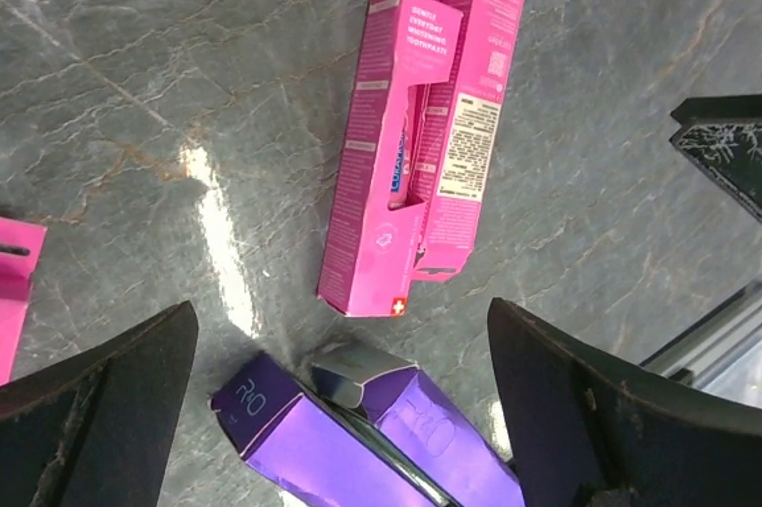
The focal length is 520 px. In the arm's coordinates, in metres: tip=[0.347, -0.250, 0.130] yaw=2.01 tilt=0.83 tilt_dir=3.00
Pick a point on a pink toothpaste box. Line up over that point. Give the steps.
Pink toothpaste box: at (408, 49)
Going straight down, the gripper lands at: (214, 243)
Error right in the image ≈ 0.087 m
Error up in the image ≈ 0.091 m
Image right, in the arm's axes = (cos(yaw), sin(yaw)) = (cos(2.01), sin(2.01)) = (-0.425, 0.905)
Image up, in the arm's axes = (-sin(yaw), cos(yaw)) = (-0.905, -0.425)
Move = error right · image right + error up · image up = 0.087 · (-0.425, 0.905) + 0.091 · (-0.905, -0.425) = (-0.119, 0.040) m
Goal = tip + move = (0.347, -0.250) + (-0.119, 0.040) = (0.228, -0.210) m
Length of the move = √((-0.119)² + 0.040²) = 0.126 m
Lined up before moving (within 0.02 m)? 0.126 ≥ 0.02, so no
